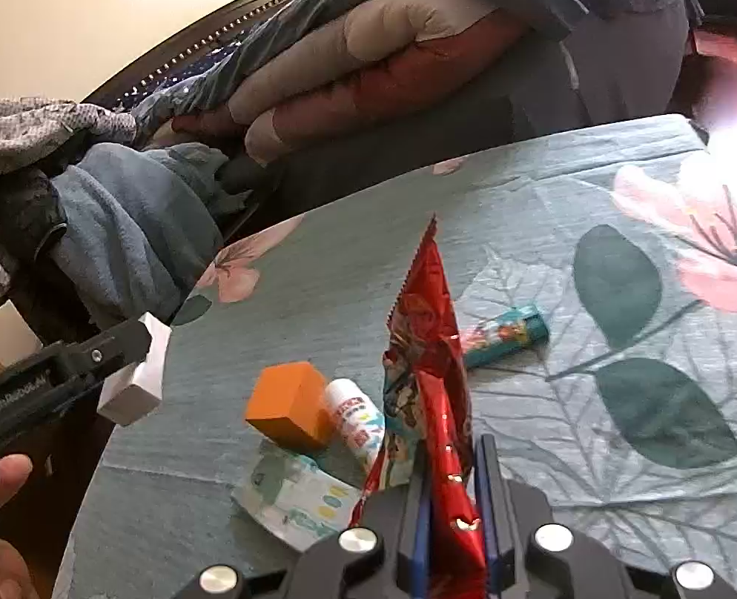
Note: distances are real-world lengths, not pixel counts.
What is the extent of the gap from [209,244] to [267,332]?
0.494 meters

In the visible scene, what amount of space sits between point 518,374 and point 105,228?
0.728 metres

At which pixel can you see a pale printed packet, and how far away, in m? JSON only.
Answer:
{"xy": [293, 496], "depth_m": 0.211}

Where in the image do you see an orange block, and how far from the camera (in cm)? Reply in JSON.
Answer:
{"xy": [289, 403], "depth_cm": 23.0}

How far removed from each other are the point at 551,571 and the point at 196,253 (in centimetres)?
80.3

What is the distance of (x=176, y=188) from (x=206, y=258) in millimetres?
144

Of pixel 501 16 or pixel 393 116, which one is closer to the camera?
pixel 501 16

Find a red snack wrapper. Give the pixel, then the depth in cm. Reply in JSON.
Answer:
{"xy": [430, 362], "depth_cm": 10.8}

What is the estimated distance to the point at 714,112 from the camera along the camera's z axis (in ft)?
3.597

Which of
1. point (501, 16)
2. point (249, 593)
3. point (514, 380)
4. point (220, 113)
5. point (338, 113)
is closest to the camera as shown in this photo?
point (249, 593)

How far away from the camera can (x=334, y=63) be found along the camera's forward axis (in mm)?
596

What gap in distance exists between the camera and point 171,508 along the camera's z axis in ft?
0.910

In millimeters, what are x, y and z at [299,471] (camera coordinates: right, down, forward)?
(-37, 86, 220)

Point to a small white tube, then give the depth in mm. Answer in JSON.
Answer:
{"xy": [356, 418], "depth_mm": 216}

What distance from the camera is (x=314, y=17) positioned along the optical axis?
59.3cm

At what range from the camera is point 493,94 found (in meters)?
0.497

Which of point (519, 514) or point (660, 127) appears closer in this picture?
point (519, 514)

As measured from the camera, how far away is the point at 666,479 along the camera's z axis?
0.448 feet

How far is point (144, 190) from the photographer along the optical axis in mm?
740

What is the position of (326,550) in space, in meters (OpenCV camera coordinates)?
(-0.009, 0.043, 0.070)

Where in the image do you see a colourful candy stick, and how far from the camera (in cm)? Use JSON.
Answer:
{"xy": [504, 336], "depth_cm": 21.9}

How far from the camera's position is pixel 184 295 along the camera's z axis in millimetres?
762
